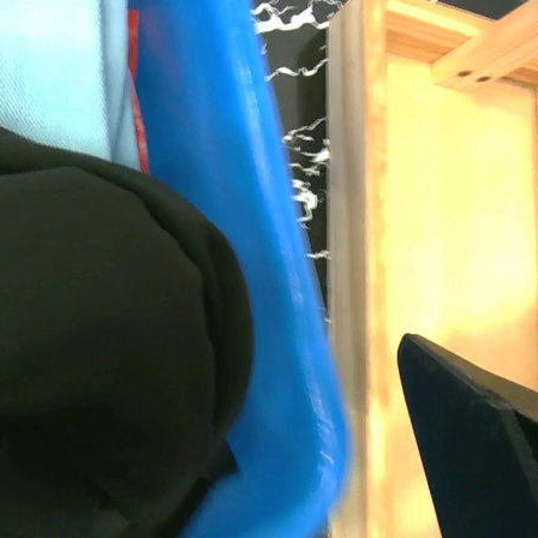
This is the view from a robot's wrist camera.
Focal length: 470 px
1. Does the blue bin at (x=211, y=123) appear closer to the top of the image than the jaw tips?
Yes.
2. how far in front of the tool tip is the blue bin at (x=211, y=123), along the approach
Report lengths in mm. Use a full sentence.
The forward offset of the blue bin at (x=211, y=123) from the gripper's fingertips along the approach axis is 120 mm.
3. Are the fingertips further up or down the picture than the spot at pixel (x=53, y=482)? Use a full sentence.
In the picture, the fingertips appear further up.
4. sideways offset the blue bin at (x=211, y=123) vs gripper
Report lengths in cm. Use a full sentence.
The left/right displacement of the blue bin at (x=211, y=123) relative to the tool tip is 2.5 cm to the left.
